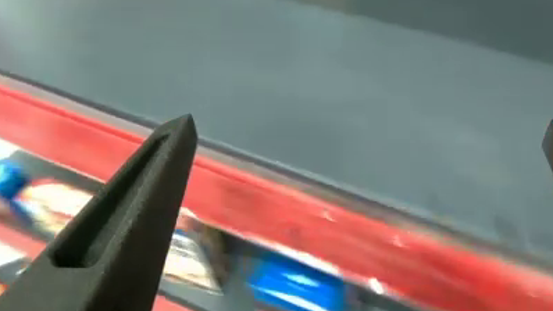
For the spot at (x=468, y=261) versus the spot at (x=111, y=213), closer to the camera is the spot at (x=111, y=213).
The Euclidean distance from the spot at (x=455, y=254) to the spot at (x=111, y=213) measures sixteen centimetres.
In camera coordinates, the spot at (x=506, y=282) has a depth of twenty centimetres.
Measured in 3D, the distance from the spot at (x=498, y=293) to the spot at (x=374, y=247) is six centimetres.
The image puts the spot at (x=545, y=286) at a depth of nineteen centimetres.
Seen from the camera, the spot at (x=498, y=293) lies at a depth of twenty centimetres.
